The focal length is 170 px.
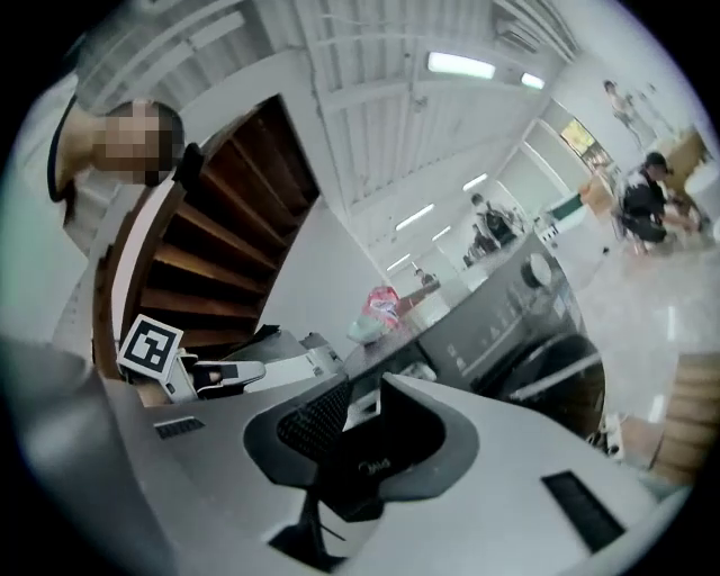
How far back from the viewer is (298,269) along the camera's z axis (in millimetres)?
1835

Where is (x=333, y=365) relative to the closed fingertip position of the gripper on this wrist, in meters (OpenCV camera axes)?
(-0.226, 0.539, 1.136)

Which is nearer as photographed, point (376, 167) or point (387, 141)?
point (387, 141)

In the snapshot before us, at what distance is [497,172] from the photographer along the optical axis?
4.10 meters

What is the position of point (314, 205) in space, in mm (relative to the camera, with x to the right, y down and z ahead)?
(-600, -1019, 1914)

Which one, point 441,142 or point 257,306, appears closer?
point 257,306

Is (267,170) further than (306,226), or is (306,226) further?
(306,226)

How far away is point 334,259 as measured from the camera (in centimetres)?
190.0

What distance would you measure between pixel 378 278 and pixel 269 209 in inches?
52.05

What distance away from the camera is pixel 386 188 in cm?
270.4

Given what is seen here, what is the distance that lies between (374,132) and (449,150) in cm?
202.7

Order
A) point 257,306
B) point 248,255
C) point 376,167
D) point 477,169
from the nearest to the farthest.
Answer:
point 248,255
point 257,306
point 376,167
point 477,169

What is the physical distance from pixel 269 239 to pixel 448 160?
3.56 m

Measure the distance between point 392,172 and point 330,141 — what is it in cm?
153.5

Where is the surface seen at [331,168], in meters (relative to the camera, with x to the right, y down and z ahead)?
(-0.336, -1.253, 1.537)

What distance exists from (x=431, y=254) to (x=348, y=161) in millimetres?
5117

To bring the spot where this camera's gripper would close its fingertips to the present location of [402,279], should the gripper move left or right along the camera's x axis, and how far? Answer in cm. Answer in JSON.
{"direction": "right", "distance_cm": 143.6}

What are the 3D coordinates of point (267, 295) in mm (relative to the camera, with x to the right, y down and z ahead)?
(-1073, 74, 1746)

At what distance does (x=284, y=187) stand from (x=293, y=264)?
0.83 metres

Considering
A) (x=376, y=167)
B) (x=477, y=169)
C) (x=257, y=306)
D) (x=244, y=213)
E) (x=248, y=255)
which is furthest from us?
(x=477, y=169)

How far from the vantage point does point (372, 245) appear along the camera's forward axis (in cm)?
422.2

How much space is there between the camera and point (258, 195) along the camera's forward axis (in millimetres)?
1194

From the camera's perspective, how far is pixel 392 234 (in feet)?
13.43

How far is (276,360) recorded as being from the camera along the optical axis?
1.628 feet

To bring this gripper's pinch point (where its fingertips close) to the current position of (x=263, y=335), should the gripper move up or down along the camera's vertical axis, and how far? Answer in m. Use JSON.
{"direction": "down", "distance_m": 0.140}

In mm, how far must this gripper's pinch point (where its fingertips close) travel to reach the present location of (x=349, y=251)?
1892

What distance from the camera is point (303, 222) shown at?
1858mm
